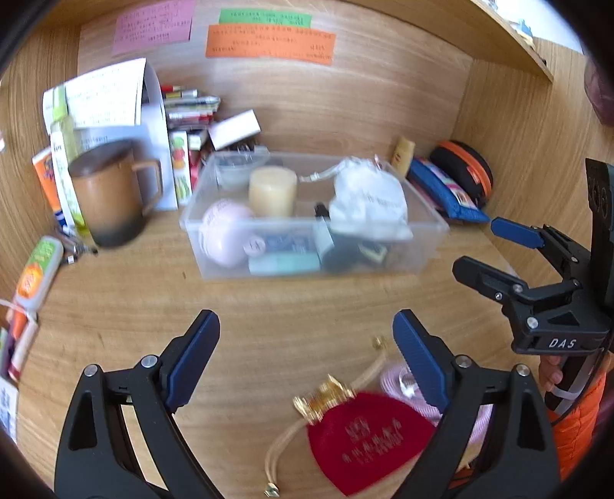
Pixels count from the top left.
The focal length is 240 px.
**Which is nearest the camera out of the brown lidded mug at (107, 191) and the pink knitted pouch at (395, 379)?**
The pink knitted pouch, it seems.

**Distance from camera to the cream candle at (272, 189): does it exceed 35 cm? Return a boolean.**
false

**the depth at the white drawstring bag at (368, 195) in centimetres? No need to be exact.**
I'd say 23 cm.

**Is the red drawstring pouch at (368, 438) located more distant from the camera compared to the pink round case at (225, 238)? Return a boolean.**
false

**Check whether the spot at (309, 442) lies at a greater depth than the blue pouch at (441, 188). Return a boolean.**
false

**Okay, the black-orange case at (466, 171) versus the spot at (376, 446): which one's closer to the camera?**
Closer: the spot at (376, 446)

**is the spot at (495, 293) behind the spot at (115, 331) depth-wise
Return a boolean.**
false

